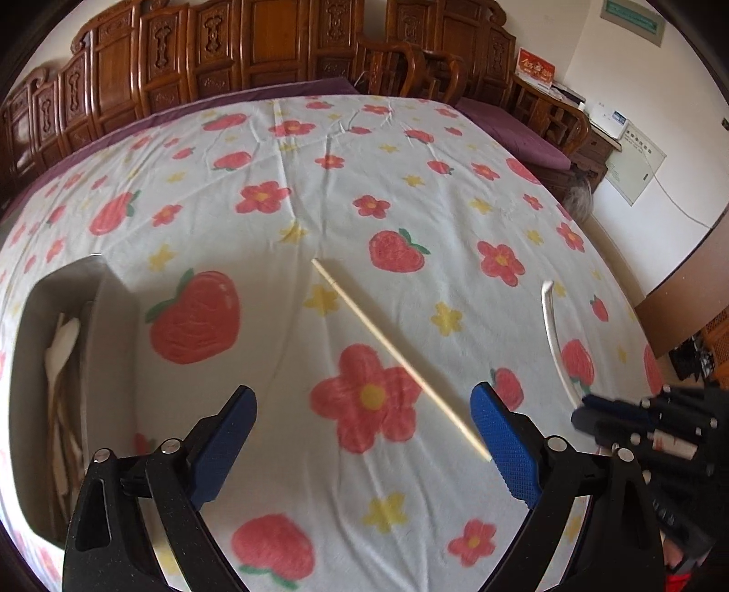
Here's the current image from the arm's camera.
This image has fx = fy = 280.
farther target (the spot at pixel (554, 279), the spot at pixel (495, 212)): The spot at pixel (495, 212)
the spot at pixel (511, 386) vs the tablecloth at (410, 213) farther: The tablecloth at (410, 213)
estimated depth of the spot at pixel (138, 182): 256 millimetres
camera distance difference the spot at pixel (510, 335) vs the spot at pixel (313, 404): 44 millimetres
